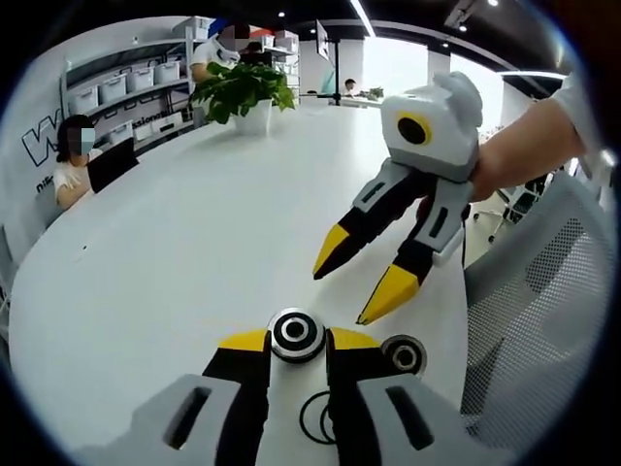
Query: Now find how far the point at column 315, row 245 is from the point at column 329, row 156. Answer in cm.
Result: 29.4 centimeters
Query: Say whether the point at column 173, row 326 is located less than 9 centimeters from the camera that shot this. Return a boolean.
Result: False
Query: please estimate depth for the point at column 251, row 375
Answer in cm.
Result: 6.3 centimeters
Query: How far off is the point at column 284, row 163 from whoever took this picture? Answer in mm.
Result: 420 millimeters
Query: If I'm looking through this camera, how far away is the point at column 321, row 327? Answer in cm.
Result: 14.1 centimeters
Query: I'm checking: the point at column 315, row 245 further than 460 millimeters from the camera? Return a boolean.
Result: False
